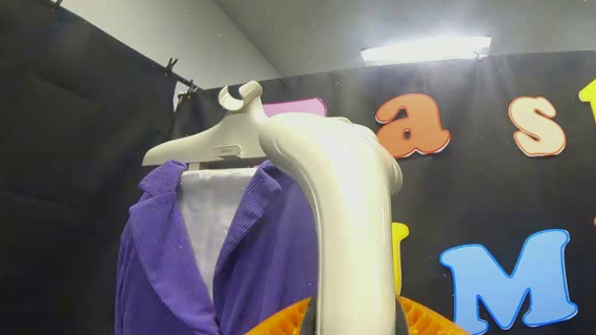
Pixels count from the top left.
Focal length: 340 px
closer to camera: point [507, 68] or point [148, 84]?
Point [507, 68]

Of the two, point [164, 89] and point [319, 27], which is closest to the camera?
Point [164, 89]

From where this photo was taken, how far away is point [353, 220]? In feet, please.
0.4 feet

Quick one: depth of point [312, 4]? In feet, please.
8.0 feet

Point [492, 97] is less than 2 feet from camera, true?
No

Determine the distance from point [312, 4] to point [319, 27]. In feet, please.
1.1 feet

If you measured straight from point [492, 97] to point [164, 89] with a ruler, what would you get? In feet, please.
4.0 feet

